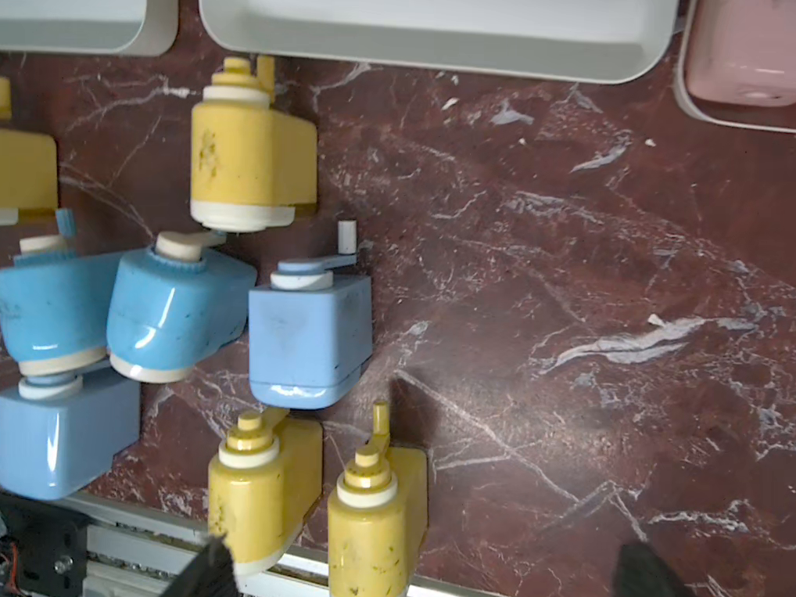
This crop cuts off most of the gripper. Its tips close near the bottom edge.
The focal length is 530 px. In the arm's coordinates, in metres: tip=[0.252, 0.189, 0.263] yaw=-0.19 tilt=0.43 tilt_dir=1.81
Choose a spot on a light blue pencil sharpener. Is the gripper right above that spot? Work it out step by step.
Light blue pencil sharpener: pixel (311, 312)
Where the gripper would land: (498, 319)
Offset right in the image ≈ -0.097 m
Offset up in the image ≈ 0.013 m
Image right, in the arm's axes = (cos(yaw), sin(yaw)) = (cos(-0.19), sin(-0.19)) = (0.982, -0.189)
Image up, in the arm's axes = (-sin(yaw), cos(yaw)) = (0.189, 0.982)
Move = offset right * image right + offset up * image up = -0.097 * (0.982, -0.189) + 0.013 * (0.189, 0.982) = (-0.093, 0.031) m
Goal = tip + move = (0.252, 0.189) + (-0.093, 0.031) = (0.159, 0.220) m
Distance to move = sqrt((-0.093)^2 + 0.031^2) = 0.098 m
Lined up (within 0.02 m)? 0.098 >= 0.02, so no
